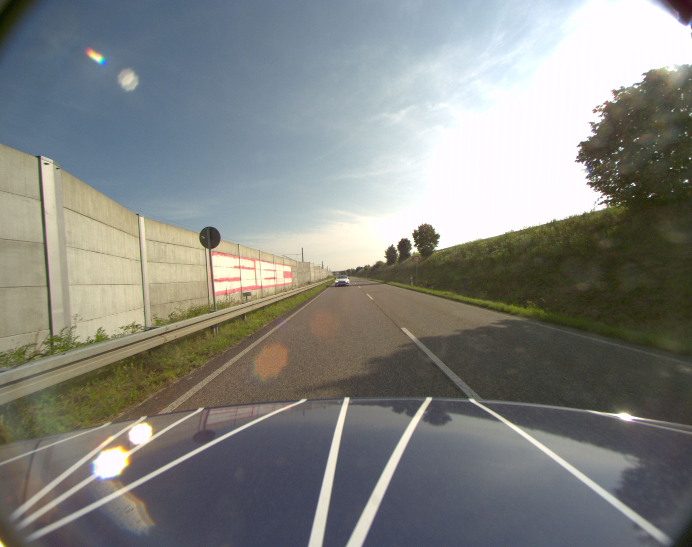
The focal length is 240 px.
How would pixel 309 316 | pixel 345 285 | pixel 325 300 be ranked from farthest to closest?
pixel 345 285
pixel 325 300
pixel 309 316

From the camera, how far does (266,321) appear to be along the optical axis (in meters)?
8.83

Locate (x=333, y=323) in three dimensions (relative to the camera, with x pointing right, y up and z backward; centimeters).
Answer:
(-47, -162, -834)

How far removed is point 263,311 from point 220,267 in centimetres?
922

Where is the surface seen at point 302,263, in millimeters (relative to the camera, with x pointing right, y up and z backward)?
(-8690, 2521, -47214)

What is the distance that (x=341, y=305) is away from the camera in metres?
12.9

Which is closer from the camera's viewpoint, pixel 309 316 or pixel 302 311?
pixel 309 316

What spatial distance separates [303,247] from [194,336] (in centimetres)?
4948

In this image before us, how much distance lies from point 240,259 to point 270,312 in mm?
11808

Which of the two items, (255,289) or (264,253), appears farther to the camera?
(264,253)

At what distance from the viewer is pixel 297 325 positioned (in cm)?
817

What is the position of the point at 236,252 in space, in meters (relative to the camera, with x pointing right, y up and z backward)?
(-9.13, 1.96, -20.02)

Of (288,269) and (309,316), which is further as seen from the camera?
(288,269)

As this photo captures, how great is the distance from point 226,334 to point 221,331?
0.93ft

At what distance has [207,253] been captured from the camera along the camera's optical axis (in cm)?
638

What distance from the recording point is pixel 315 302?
14.7 metres

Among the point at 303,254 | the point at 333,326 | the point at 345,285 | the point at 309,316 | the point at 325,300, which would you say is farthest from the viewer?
the point at 303,254

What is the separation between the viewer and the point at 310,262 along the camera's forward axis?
1974 inches

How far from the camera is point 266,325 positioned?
8051 millimetres

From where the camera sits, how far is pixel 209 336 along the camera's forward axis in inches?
248

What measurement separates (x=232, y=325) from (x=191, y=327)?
2569 millimetres

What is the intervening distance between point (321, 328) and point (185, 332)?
12.4 feet

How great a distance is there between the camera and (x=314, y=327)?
787 centimetres
